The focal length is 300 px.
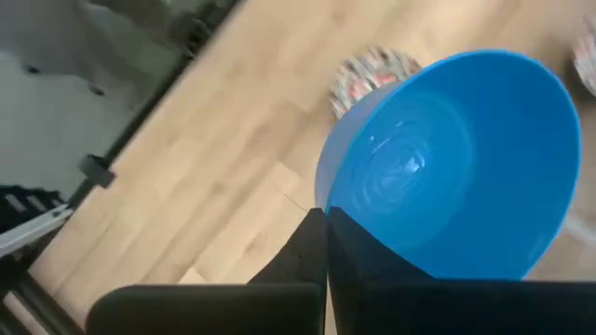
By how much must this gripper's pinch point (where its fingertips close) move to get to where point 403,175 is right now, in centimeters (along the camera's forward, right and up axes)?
(5.4, 4.8, 1.5)

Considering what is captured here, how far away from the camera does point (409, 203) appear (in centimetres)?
16.8

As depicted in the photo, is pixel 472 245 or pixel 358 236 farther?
pixel 472 245

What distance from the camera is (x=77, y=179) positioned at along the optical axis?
474 millimetres

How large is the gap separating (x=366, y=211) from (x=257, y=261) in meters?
0.283

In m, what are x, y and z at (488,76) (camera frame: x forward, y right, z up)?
(0.128, 0.083, 0.040)

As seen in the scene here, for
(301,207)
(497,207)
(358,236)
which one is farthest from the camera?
(301,207)

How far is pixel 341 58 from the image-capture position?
437 millimetres

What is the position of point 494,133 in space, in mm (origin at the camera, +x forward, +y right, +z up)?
(151, 101, 18)

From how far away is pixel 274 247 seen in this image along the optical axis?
0.407 m

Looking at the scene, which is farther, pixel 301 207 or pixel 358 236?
pixel 301 207

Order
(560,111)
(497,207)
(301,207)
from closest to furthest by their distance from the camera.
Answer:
(560,111) → (497,207) → (301,207)

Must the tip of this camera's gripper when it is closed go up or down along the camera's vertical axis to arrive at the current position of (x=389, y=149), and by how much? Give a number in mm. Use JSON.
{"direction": "up", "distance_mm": 29}

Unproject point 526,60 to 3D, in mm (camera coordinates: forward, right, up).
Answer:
(113, 87, 41)

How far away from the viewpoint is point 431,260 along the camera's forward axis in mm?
160

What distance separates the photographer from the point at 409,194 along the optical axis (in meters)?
0.167

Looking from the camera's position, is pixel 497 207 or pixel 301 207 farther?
pixel 301 207

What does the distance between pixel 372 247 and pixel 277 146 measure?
0.361 m

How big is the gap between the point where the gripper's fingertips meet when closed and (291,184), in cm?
30.8

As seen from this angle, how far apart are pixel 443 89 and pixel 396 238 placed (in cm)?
8.1

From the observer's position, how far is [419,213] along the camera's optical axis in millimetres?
169

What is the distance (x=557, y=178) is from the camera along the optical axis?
0.451 ft

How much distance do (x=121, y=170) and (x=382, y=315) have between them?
0.487m

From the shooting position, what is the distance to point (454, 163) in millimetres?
166

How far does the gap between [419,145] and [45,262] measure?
545mm

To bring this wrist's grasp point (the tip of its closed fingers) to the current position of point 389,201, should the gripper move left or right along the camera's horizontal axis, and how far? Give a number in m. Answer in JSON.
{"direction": "right", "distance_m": 0.041}

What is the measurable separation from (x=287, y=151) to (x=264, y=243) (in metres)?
0.130
